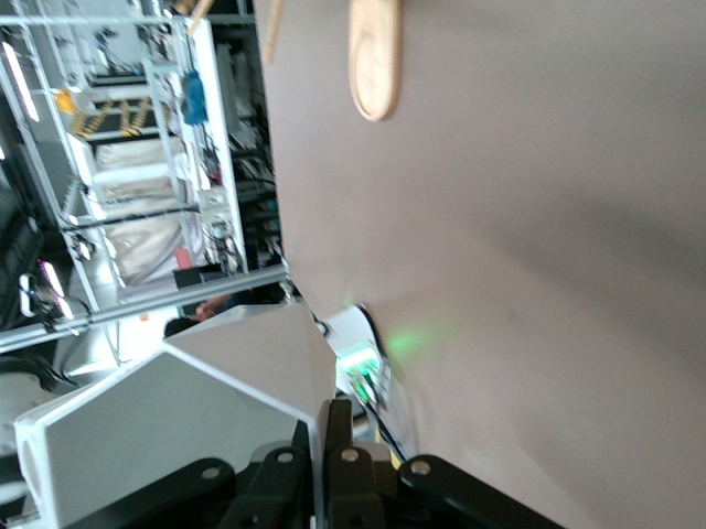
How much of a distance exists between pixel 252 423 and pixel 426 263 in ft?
1.701

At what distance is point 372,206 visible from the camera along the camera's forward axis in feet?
2.626

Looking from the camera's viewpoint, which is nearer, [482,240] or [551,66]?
[551,66]

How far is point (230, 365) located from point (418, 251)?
56.5 centimetres

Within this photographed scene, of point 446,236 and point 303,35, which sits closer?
point 446,236

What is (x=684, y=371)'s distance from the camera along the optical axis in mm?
340

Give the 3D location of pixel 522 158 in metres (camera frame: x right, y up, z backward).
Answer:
(0.174, 0.113, -0.443)

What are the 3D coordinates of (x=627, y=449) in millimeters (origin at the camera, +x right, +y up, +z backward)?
(261, -176, -406)

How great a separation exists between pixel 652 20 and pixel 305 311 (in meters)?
0.328

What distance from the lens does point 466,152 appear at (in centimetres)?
52.2

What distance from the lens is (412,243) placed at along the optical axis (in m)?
0.695

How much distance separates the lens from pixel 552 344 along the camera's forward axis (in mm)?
465

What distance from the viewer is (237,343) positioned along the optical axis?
0.498 feet

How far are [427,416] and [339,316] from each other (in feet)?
0.930

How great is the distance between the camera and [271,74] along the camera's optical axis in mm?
1186

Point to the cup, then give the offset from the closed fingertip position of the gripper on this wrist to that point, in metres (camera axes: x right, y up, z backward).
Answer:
(188, 409), offset (-0.055, 0.004, -0.002)

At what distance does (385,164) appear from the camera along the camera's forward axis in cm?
71.4

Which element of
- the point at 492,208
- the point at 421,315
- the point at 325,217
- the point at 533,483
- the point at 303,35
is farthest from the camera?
the point at 325,217
